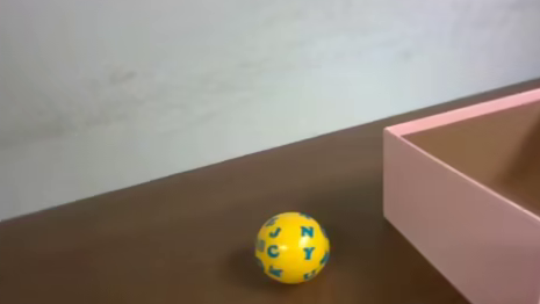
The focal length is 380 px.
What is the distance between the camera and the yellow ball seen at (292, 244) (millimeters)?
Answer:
319 mm
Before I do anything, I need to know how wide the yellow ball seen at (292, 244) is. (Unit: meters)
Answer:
0.062 m
